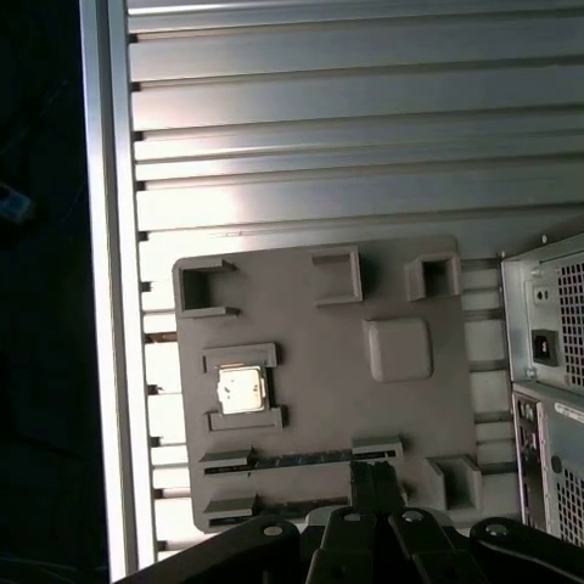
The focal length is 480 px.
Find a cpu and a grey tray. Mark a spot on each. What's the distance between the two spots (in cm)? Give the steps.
Cpu: at (243, 389), depth ≈ 35.3 cm
Grey tray: at (318, 329), depth ≈ 36.8 cm
Difference across the image ≈ 6.9 cm
Depth difference = 36.8 − 35.3 = 1.5 cm
Total distance = √(difference across the image² + depth difference²) = √(6.9² + 1.5²) = 7.1 cm
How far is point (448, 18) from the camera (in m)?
0.385
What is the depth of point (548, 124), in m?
0.382
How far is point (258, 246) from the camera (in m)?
0.378
